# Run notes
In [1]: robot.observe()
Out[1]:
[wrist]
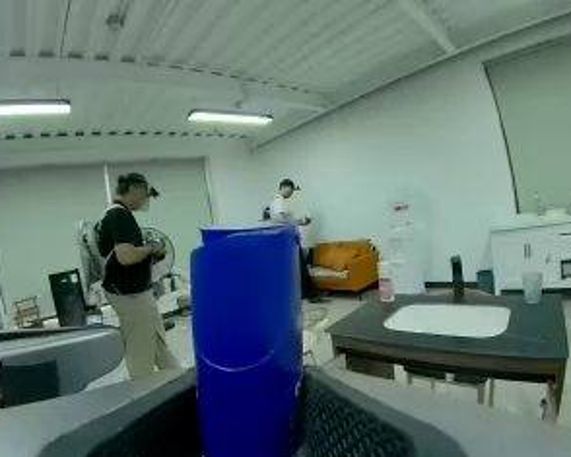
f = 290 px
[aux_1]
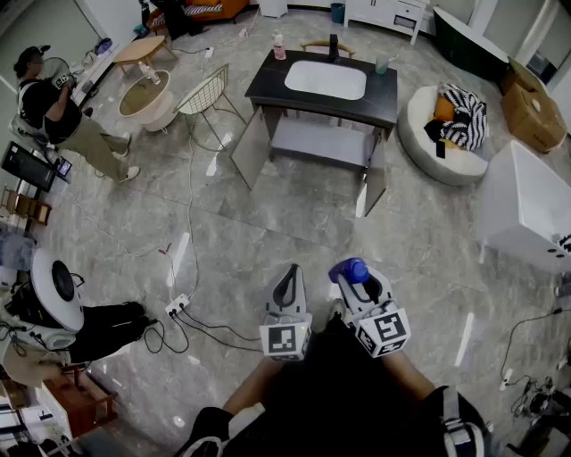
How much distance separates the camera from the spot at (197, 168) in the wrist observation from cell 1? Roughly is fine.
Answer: 4.8 m
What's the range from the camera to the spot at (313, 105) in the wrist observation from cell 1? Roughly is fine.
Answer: 3.8 m
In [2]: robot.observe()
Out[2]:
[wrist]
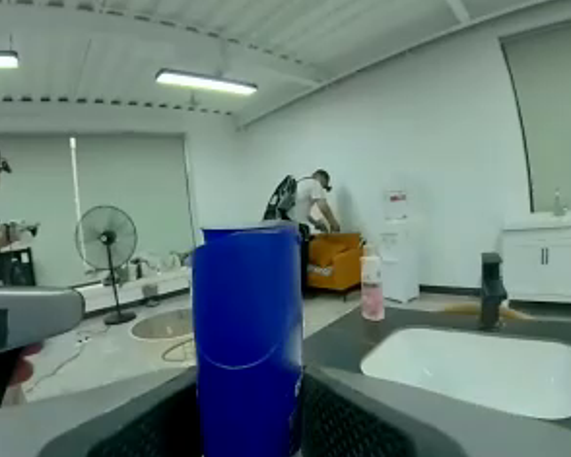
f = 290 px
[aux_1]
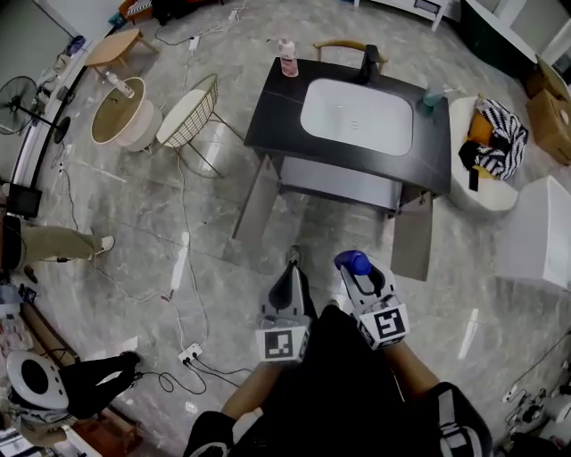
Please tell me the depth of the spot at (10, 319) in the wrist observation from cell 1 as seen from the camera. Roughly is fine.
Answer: 2.7 m
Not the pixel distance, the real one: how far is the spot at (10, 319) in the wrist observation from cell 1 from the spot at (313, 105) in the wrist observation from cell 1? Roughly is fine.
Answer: 4.9 m
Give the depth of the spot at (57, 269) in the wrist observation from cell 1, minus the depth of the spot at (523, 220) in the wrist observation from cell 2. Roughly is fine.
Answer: 1.0 m
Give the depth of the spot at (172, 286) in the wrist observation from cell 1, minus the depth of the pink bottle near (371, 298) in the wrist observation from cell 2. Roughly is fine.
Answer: 3.4 m
